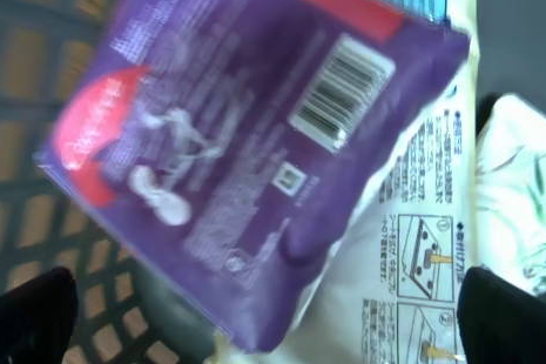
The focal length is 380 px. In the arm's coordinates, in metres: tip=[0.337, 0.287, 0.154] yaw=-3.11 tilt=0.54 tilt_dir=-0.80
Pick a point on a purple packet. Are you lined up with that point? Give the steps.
Purple packet: at (235, 141)
Going straight down, the gripper lands at: (297, 247)
Offset right in the picture ≈ -0.023 m
Offset up in the picture ≈ 0.036 m
Picture right, in the arm's axes = (cos(yaw), sin(yaw)) = (cos(-3.11), sin(-3.11)) = (-1.000, -0.032)
Picture up, in the arm's axes = (-sin(yaw), cos(yaw)) = (0.032, -1.000)
Move = offset right * picture right + offset up * picture up = -0.023 * (-1.000, -0.032) + 0.036 * (0.032, -1.000) = (0.024, -0.035) m
Goal = tip + move = (0.337, 0.287) + (0.024, -0.035) = (0.361, 0.252) m
Distance to move = sqrt(0.024^2 + (-0.035)^2) = 0.042 m
Lined up (within 0.02 m)? 0.042 >= 0.02, so no
